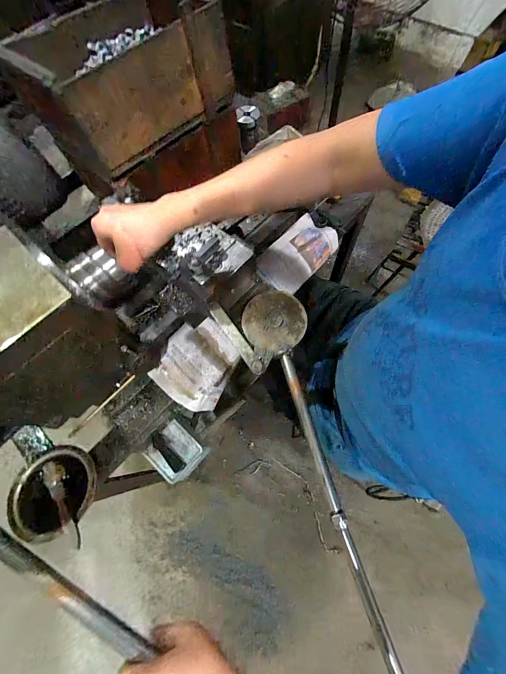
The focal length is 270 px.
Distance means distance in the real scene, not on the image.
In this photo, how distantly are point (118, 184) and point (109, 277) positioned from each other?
0.28m

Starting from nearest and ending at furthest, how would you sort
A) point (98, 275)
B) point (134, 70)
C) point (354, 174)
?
point (354, 174) → point (98, 275) → point (134, 70)

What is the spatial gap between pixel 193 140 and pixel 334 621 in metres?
1.52

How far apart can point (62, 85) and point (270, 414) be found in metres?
1.18

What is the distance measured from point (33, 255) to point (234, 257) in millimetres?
251

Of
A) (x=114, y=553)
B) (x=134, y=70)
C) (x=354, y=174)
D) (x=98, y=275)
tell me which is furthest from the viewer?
(x=114, y=553)

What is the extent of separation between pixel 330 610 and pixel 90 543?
0.89 metres

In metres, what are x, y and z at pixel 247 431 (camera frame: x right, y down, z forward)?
(-0.018, 0.414, 1.231)

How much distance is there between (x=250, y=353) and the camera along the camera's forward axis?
403mm

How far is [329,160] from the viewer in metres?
0.30

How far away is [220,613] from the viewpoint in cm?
102.5

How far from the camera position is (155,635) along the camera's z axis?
29.7 cm

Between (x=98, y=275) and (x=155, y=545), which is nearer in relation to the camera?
(x=98, y=275)

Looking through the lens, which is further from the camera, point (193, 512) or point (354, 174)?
point (193, 512)

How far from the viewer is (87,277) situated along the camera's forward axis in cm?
38.9

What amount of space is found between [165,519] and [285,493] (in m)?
0.49

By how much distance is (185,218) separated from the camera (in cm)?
33.2

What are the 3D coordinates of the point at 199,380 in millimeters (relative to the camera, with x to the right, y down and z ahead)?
(-110, 90, 592)

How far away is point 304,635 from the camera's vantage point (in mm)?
961

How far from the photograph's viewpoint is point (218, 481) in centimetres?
123.3

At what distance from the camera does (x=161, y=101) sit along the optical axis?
0.53 m

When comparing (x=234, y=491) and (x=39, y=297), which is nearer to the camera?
(x=39, y=297)

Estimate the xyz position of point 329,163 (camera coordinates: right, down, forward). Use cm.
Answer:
(9.0, -20.2, 30.6)
